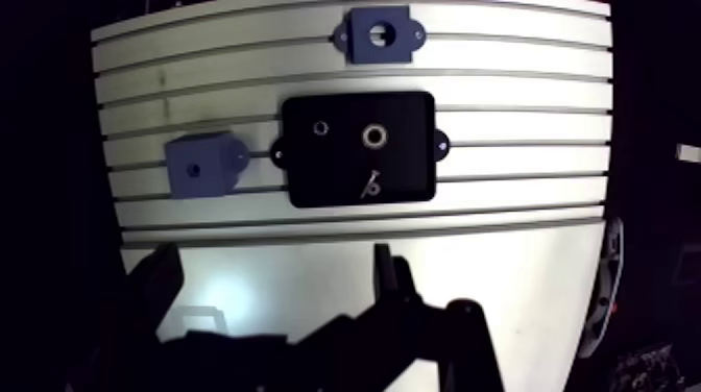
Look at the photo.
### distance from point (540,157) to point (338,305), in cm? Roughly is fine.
It comes to 38 cm.

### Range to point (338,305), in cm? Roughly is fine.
60 cm from the camera.

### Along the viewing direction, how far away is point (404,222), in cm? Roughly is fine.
About 57 cm from the camera.

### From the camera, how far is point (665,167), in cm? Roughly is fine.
Roughly 150 cm.

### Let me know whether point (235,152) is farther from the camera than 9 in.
Yes

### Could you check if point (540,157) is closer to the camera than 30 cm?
No

